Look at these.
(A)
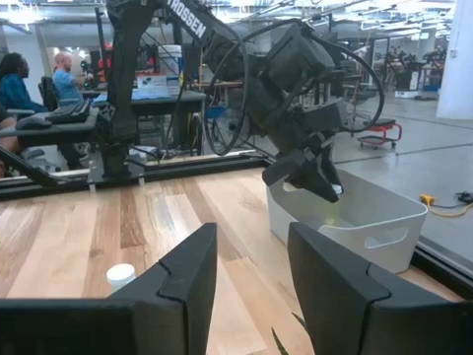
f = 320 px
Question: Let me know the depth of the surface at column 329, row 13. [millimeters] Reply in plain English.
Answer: 4300 millimetres, roughly.

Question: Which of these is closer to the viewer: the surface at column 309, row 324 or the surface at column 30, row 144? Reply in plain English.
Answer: The surface at column 309, row 324 is the nearer one.

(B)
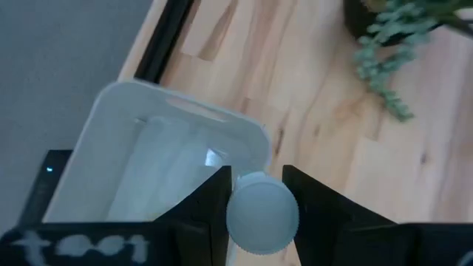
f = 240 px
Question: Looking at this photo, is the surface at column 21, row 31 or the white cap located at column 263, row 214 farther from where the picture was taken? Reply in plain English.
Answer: The surface at column 21, row 31 is farther.

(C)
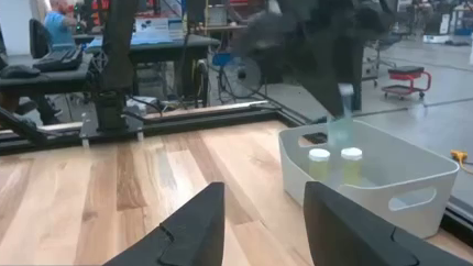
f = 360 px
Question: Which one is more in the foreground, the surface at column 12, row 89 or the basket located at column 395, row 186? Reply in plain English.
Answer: It looks like the basket located at column 395, row 186 is nearer.

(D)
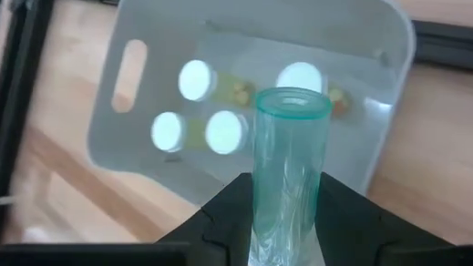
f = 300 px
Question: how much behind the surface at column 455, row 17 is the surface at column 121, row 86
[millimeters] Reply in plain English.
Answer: 181 millimetres, approximately.

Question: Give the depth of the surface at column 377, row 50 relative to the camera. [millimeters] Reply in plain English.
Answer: Looks like 186 millimetres.

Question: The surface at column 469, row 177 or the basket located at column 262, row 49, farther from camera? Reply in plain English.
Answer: The more distant is the basket located at column 262, row 49.

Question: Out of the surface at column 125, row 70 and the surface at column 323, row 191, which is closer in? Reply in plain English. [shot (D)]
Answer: Going with the surface at column 323, row 191.

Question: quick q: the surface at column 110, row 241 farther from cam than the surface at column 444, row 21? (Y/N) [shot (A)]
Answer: N

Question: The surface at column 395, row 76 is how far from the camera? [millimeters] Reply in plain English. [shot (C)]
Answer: About 4170 millimetres from the camera.

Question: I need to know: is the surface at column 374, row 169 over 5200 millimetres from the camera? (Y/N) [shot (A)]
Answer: N

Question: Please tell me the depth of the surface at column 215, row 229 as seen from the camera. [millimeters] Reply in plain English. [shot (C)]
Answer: About 84 millimetres.

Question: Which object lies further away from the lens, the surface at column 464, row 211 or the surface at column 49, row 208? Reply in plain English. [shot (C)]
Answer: The surface at column 49, row 208 is further away.

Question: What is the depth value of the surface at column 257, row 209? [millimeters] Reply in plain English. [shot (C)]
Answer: Maybe 466 millimetres.

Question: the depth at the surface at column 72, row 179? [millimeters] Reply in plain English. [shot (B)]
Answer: That's 178 millimetres.

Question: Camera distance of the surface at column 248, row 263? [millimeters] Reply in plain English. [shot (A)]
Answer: It's roughly 427 millimetres from the lens.

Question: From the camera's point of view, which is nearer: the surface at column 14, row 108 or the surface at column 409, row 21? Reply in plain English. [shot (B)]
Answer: It's the surface at column 409, row 21.

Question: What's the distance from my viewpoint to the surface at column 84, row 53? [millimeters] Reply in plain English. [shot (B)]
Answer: Maybe 1104 millimetres.

